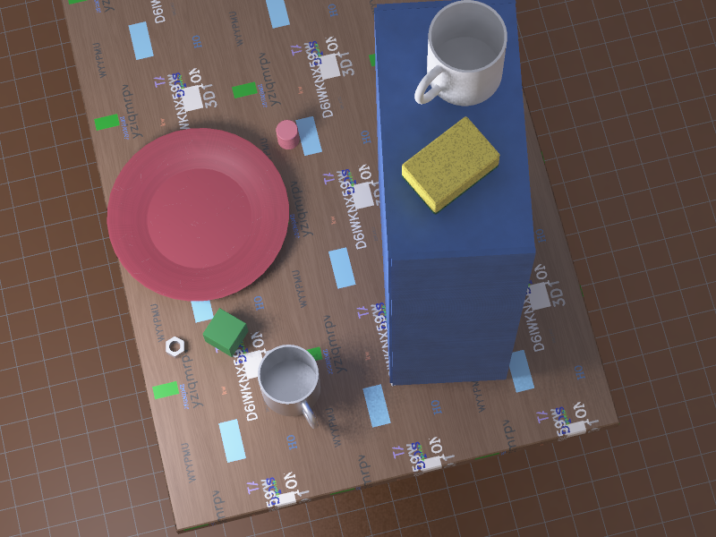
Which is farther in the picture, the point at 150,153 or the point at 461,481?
the point at 461,481

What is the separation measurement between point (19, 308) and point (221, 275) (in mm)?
749

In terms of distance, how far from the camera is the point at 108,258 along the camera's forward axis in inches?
135.60

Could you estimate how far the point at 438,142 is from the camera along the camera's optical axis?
2163 millimetres

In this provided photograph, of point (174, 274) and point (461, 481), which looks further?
point (461, 481)

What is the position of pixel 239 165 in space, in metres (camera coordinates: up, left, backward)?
(0.153, 0.175, -2.840)

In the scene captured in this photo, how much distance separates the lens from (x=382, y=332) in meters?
2.774

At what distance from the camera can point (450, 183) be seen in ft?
7.050

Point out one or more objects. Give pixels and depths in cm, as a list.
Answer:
- cube (225, 332): 273.2 cm
- plate (198, 214): 282.7 cm

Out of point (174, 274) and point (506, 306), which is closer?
point (506, 306)

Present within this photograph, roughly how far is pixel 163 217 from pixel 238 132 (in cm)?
17.3

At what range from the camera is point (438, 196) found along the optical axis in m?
2.145

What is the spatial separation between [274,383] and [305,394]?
0.156 ft

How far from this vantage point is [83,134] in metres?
3.513

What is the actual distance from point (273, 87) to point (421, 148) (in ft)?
2.385

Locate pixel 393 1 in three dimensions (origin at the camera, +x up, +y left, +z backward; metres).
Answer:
(0.406, -0.054, -2.923)

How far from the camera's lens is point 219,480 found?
2717 millimetres

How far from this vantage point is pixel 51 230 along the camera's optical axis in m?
3.461
